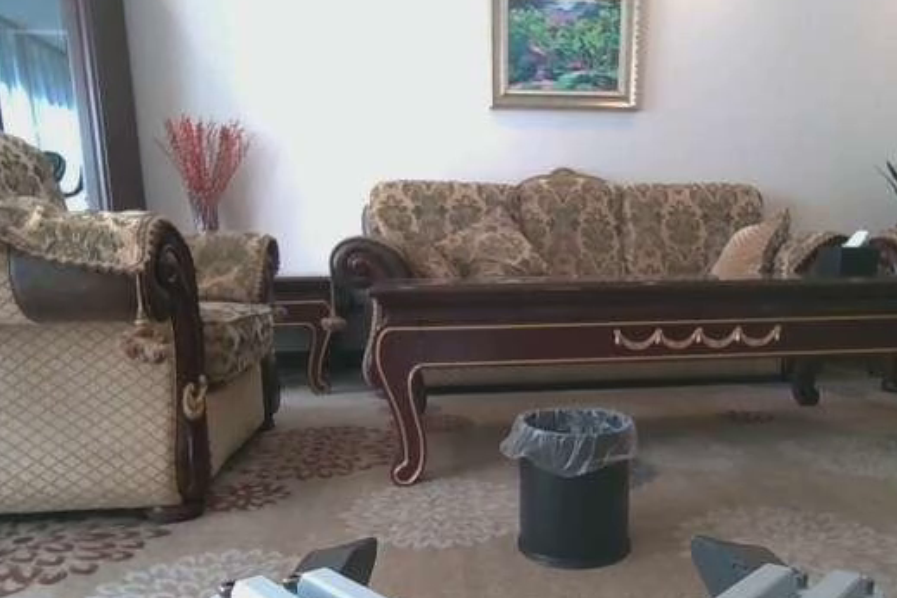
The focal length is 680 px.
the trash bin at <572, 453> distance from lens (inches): 47.6
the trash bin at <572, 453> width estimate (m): 0.200
